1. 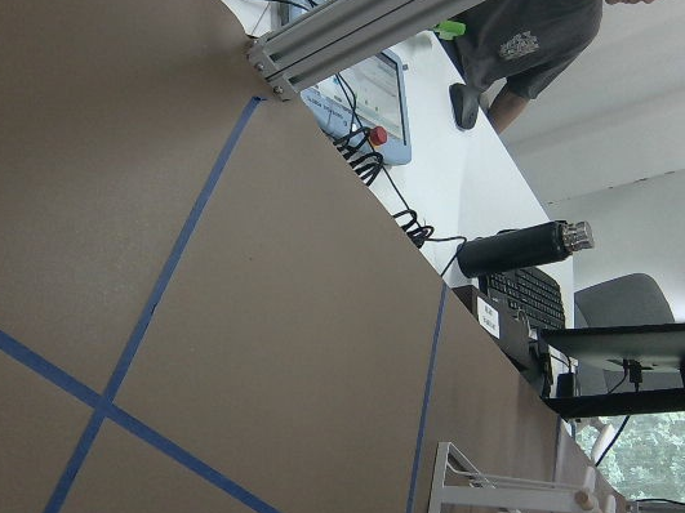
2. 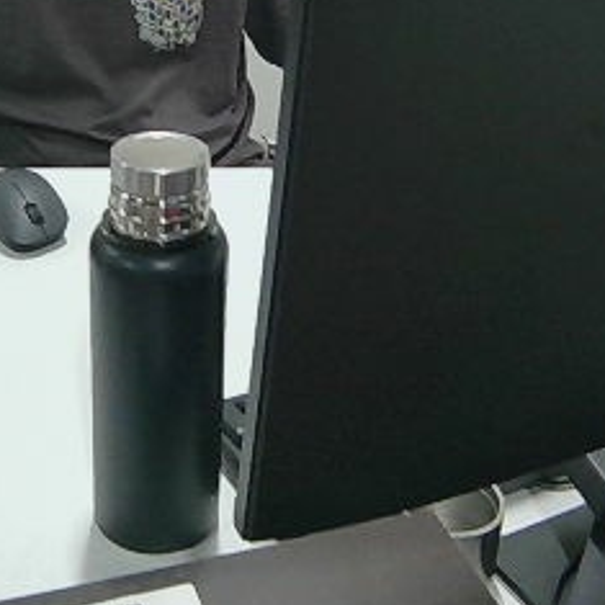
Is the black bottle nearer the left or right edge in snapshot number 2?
left
